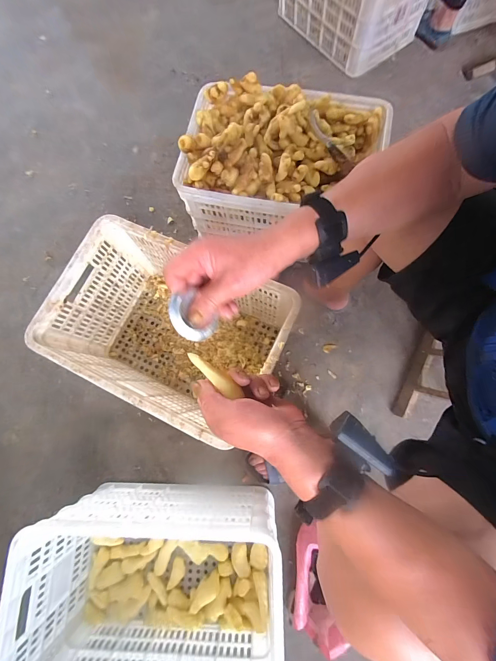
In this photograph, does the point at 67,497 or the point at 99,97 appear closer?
the point at 67,497

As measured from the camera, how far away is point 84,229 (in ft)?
3.13

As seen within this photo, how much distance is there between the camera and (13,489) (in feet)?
2.56

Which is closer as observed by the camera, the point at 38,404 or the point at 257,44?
the point at 38,404

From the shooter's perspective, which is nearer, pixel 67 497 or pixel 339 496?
pixel 339 496

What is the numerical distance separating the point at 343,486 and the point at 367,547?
0.06 m

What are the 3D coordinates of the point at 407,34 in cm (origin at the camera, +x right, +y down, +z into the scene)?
(57.7, -107.6, 100.9)

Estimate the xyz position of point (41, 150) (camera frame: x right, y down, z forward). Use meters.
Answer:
(-0.757, -0.660, 1.019)

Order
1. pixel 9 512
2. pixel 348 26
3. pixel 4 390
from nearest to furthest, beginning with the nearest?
1. pixel 9 512
2. pixel 4 390
3. pixel 348 26

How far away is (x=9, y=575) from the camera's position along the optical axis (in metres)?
0.51

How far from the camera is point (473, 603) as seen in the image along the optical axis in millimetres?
224

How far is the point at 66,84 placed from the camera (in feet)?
3.38

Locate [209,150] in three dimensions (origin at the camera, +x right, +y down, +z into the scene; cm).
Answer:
(-9.0, -42.1, 65.2)

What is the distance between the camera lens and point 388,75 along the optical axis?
1030mm

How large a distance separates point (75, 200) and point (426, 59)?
136.4 centimetres

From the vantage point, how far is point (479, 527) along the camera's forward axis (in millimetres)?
322

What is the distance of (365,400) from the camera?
0.80 meters

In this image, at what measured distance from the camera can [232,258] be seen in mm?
298

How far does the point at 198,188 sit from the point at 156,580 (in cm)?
96.4

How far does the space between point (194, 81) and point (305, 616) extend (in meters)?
1.69

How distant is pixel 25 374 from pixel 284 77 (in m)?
1.40

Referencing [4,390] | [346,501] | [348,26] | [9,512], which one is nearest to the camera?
[346,501]

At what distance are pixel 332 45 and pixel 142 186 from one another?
34.00 inches
